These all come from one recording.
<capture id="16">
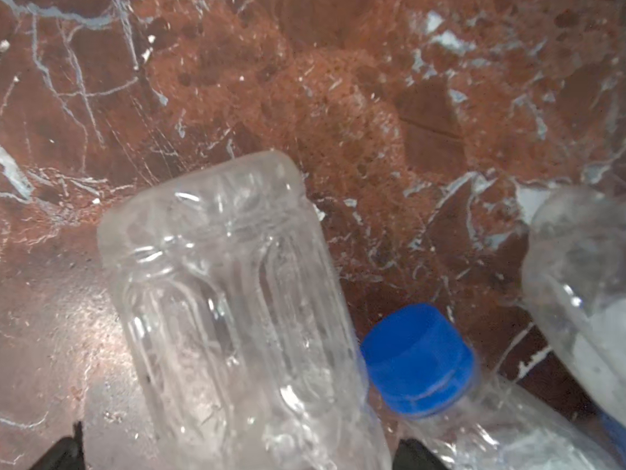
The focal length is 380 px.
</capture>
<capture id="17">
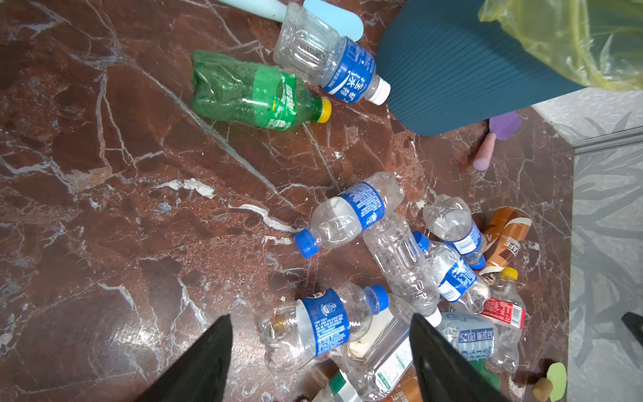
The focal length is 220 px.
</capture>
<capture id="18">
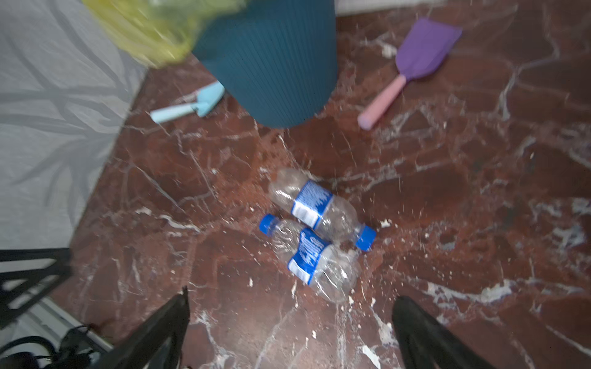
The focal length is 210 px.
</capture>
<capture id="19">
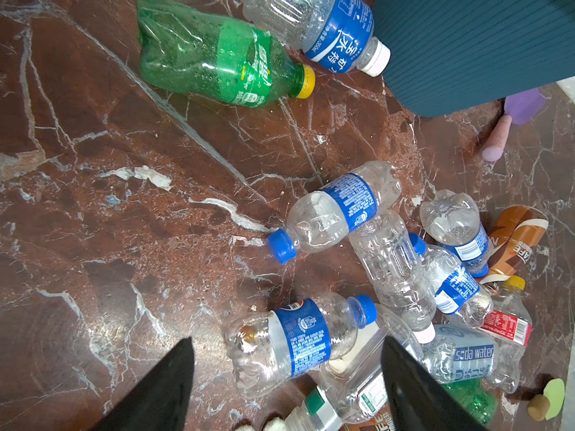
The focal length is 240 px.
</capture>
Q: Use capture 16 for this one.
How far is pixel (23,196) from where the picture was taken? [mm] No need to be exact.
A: 133 mm
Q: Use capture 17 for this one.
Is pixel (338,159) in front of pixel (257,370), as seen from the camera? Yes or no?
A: no
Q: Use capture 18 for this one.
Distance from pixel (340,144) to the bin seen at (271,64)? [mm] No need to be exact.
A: 163 mm
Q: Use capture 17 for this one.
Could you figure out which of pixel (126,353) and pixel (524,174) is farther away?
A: pixel (524,174)
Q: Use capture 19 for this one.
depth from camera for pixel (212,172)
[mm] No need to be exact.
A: 241 mm
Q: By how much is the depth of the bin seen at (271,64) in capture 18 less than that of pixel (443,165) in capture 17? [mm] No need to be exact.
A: 159 mm
